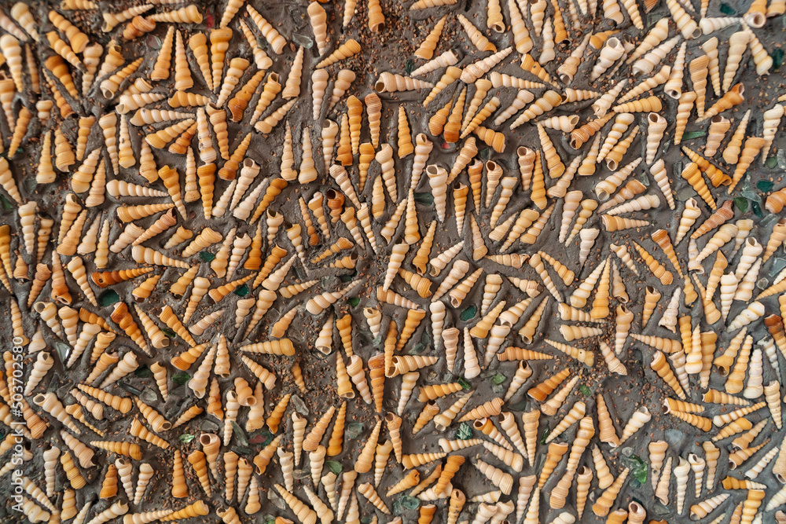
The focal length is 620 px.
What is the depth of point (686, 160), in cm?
48.0
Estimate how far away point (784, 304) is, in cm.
49.0
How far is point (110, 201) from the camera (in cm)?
47.8
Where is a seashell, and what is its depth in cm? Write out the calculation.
Position in the image: (539, 108)
Opposite edges: (510, 124), (561, 97)
Size in the image = sqrt((561 - 510)**2 + (124 - 97)**2) = 58 px
Real size ~ 4.4 cm
Depth = focal length * real size / size in the image = 620 * 4.4 / 58 = 47.0 cm
